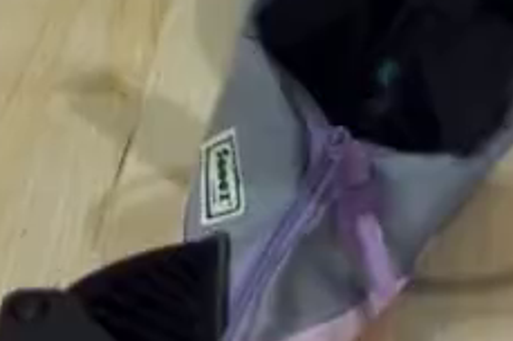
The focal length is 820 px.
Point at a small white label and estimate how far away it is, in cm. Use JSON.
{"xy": [222, 185], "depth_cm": 31.8}
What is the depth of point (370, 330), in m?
0.359
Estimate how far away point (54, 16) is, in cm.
43.6
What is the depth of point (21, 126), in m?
0.404
